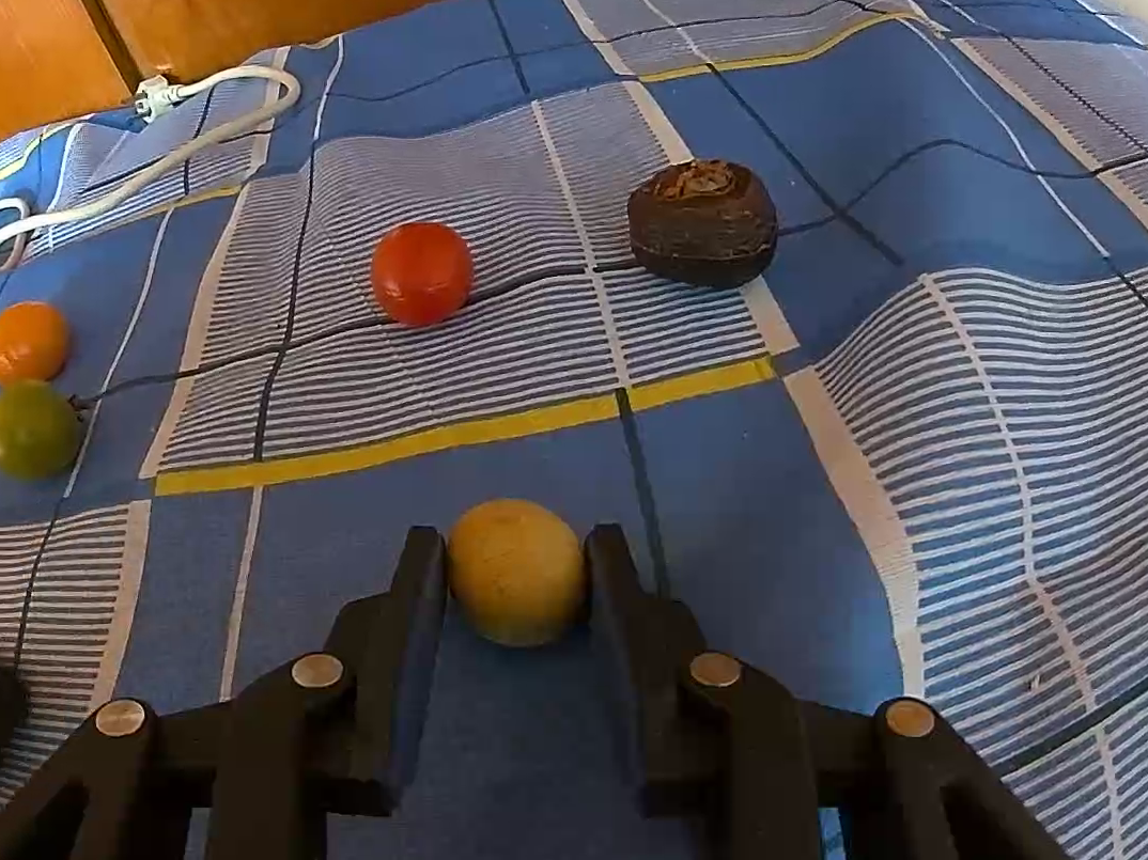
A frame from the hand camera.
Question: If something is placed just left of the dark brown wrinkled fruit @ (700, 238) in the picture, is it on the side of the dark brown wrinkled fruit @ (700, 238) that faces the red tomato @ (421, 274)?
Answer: Yes

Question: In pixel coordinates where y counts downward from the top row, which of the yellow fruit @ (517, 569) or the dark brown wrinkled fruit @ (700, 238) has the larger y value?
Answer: The yellow fruit

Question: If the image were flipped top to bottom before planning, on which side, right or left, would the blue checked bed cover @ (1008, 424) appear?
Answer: Right

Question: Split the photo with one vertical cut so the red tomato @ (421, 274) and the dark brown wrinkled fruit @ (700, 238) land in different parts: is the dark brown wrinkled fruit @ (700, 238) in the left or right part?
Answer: Right

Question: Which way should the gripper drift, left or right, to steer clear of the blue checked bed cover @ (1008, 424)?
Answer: Left

